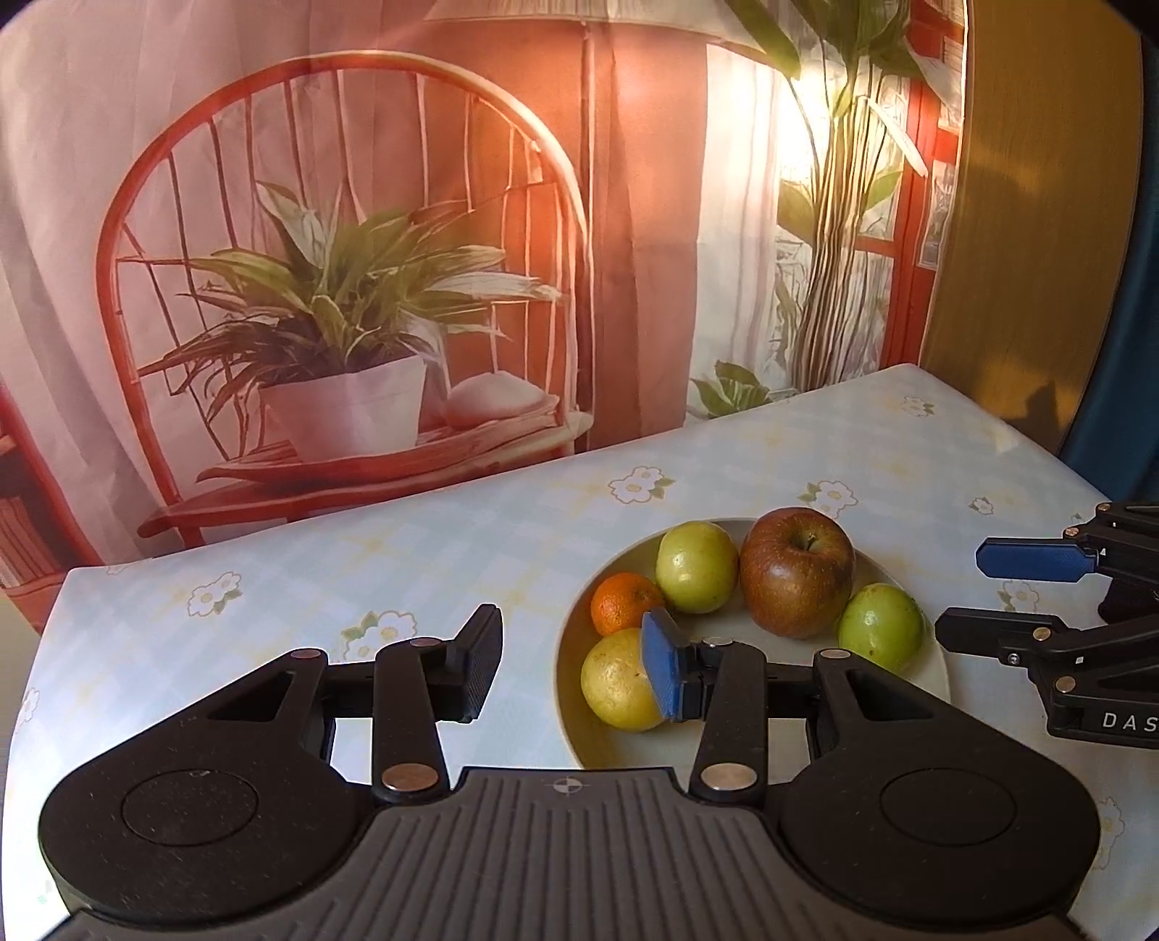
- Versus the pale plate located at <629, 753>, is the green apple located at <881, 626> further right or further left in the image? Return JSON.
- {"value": "right"}
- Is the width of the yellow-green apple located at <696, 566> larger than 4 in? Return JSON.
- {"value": false}
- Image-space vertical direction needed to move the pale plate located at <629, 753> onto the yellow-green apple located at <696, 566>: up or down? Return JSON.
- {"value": "up"}
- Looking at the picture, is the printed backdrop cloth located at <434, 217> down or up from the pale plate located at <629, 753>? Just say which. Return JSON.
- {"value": "up"}
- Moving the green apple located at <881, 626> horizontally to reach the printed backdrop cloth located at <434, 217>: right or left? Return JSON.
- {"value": "left"}
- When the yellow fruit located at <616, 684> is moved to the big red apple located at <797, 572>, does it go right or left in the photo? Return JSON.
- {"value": "right"}
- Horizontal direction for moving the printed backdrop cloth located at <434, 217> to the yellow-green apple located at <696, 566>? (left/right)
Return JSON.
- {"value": "right"}
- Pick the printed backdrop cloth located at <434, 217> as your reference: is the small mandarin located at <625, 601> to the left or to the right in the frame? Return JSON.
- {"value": "right"}
